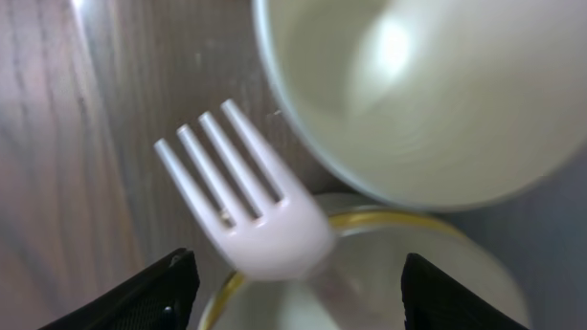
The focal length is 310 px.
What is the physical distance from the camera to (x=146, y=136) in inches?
5.40

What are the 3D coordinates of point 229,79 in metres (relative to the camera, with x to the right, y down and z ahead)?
(-0.028, -0.037, 0.137)

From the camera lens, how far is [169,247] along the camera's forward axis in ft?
0.50

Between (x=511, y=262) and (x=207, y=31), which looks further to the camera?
(x=511, y=262)

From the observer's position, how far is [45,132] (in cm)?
13.1

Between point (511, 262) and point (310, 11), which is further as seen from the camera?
point (511, 262)

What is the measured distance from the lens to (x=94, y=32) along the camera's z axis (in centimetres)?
12.5

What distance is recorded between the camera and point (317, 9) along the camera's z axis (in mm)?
135

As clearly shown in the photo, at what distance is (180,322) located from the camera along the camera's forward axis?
86 mm

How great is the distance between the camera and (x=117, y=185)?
0.14 meters

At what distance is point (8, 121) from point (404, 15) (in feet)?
0.57

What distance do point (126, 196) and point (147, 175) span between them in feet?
0.05

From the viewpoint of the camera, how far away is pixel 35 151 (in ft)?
0.43

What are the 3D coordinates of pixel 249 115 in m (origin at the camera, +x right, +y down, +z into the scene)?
(-0.020, -0.023, 0.141)

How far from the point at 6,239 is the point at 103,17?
0.11 meters

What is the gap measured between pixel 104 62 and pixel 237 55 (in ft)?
0.18

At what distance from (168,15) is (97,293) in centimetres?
13.5

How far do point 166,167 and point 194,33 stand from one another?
6.1cm

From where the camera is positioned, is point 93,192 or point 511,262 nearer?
point 93,192

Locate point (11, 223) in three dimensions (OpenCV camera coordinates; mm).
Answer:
(-126, 26, 138)

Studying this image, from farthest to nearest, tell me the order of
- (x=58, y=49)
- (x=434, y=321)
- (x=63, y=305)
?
(x=63, y=305) → (x=58, y=49) → (x=434, y=321)

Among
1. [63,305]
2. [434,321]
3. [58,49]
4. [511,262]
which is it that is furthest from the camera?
[511,262]

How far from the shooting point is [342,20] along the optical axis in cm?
13.7
